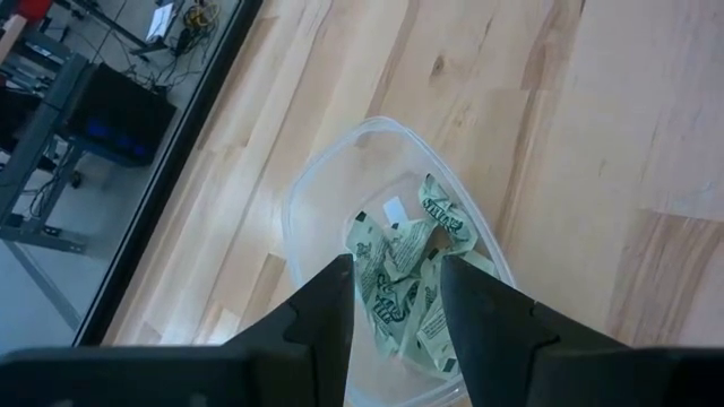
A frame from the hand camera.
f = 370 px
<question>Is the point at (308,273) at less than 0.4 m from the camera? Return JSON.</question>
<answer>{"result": true}</answer>
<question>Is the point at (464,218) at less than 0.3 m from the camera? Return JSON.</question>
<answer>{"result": true}</answer>
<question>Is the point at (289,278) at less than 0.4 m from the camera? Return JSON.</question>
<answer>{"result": true}</answer>
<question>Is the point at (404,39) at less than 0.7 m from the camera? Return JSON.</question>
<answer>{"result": true}</answer>
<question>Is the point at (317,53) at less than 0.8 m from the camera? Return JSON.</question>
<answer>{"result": true}</answer>
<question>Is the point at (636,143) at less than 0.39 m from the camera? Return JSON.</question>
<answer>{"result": true}</answer>
